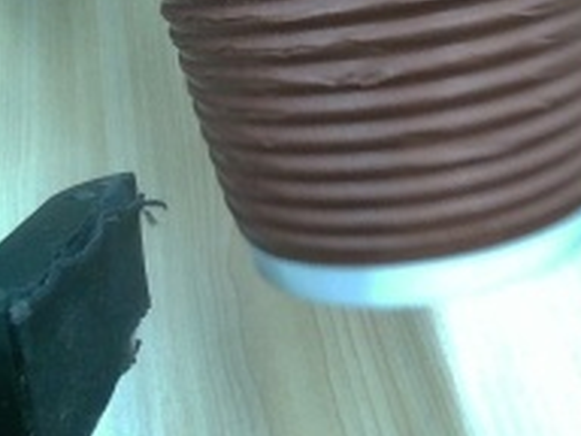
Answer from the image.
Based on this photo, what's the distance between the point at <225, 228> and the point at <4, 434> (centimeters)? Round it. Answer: 15 cm
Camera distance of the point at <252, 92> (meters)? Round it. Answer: 0.08 m
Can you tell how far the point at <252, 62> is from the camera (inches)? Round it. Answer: 3 in
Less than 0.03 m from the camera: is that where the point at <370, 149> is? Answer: nope
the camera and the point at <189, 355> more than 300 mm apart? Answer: nope
